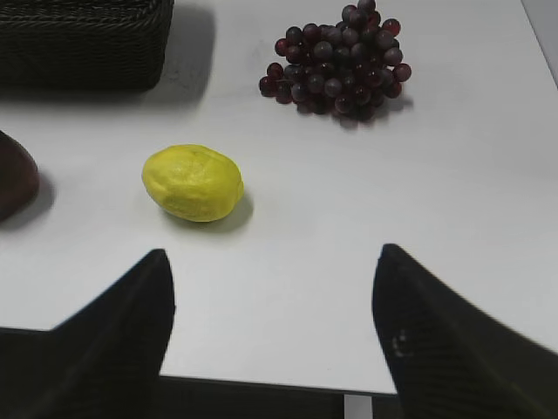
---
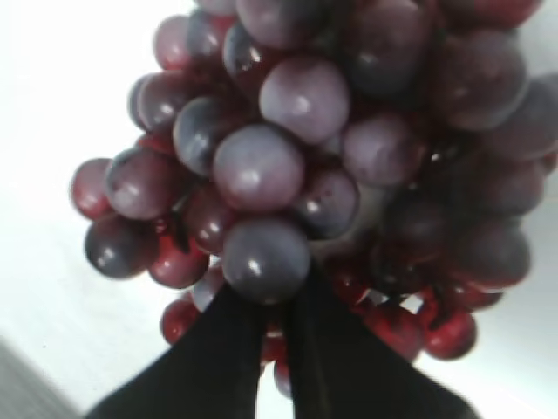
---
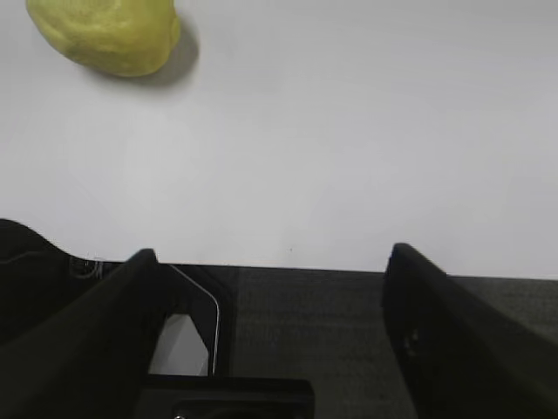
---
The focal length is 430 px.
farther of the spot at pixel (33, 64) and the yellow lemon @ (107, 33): The spot at pixel (33, 64)
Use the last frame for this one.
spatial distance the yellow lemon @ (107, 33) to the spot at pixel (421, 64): 21.2 cm
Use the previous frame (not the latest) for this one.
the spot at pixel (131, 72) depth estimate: 16.7 cm
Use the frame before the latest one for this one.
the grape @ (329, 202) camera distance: 9.8 cm
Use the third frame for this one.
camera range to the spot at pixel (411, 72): 31.1 cm
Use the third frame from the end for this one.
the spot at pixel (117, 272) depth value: 37.7 cm
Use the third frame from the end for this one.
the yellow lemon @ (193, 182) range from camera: 36.4 cm
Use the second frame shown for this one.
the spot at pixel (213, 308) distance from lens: 8.7 cm
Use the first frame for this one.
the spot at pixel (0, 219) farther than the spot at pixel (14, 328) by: 5.5 cm
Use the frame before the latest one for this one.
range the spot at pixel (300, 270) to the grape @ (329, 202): 1.7 cm
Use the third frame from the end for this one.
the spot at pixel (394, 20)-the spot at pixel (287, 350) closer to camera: The spot at pixel (287, 350)
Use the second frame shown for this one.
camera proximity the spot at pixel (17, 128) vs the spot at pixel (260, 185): The spot at pixel (260, 185)
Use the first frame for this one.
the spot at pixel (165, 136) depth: 47.6 cm
